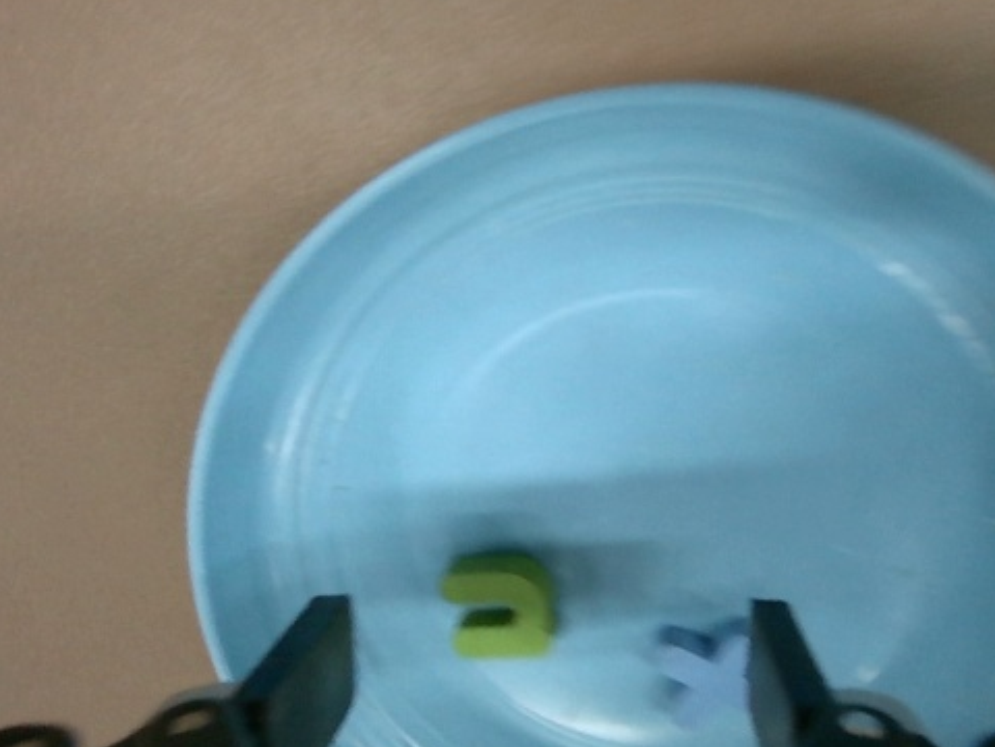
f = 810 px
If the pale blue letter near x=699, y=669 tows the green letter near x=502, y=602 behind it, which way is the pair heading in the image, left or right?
right
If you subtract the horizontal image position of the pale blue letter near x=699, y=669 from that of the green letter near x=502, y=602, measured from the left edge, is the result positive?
no
